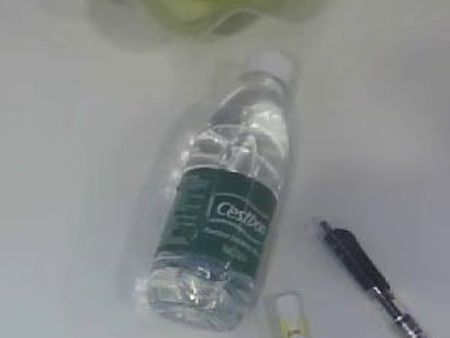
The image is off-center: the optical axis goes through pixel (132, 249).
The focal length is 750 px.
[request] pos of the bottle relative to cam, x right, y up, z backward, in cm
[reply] (4.4, -0.2, -42.0)
